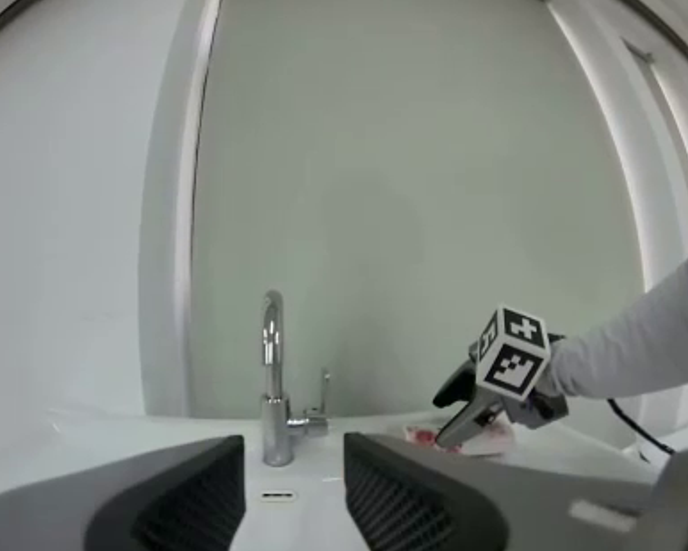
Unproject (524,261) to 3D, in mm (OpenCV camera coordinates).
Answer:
(477, -45, 661)

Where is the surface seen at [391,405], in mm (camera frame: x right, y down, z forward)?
(114, 291, 567)

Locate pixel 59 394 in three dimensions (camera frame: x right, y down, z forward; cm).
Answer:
(-58.9, 24.1, 33.8)

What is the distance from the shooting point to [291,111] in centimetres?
65.3

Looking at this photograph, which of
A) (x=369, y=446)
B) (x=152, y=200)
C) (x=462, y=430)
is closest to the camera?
(x=369, y=446)

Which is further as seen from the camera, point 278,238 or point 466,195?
point 466,195

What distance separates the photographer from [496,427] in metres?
0.363

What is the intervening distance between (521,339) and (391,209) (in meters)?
0.441

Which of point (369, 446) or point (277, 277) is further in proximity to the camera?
point (277, 277)

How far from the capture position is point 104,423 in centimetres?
32.5

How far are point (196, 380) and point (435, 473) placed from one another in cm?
61.1

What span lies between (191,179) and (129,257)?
0.288 m

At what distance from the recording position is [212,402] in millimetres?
522

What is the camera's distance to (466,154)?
0.688 meters

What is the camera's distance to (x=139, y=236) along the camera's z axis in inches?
16.19

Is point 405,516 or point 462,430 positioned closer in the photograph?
point 405,516

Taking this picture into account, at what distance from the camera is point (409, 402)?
573 millimetres

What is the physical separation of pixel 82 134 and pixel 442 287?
3.048ft

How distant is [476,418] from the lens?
11.91 inches

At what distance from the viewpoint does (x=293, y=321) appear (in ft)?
1.878

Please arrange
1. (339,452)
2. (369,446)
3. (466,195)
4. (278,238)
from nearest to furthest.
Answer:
(369,446), (339,452), (278,238), (466,195)

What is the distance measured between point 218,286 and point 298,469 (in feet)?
1.381

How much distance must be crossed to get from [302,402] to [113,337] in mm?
413
